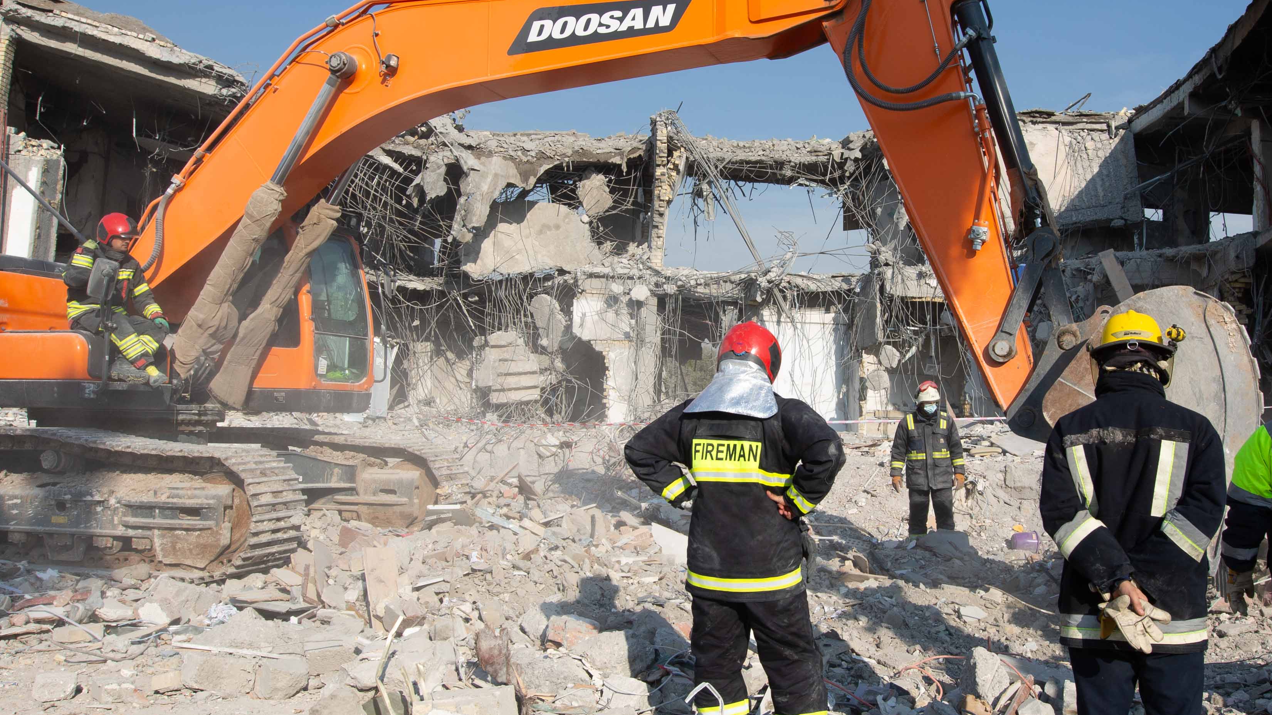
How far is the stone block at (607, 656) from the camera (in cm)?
515.2
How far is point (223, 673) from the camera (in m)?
5.191
